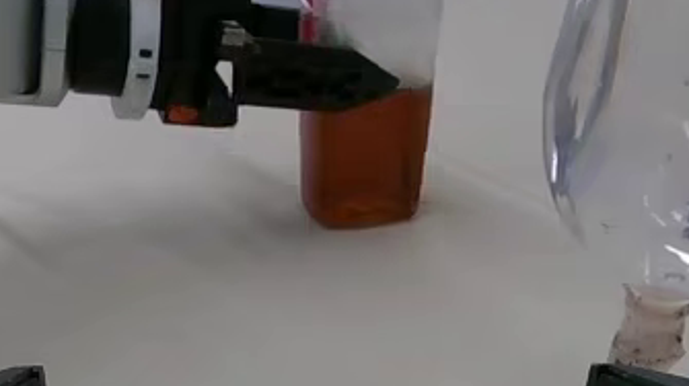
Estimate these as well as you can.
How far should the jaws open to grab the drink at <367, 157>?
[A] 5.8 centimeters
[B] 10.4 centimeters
[A] 5.8 centimeters
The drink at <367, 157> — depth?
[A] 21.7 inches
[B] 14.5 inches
[B] 14.5 inches
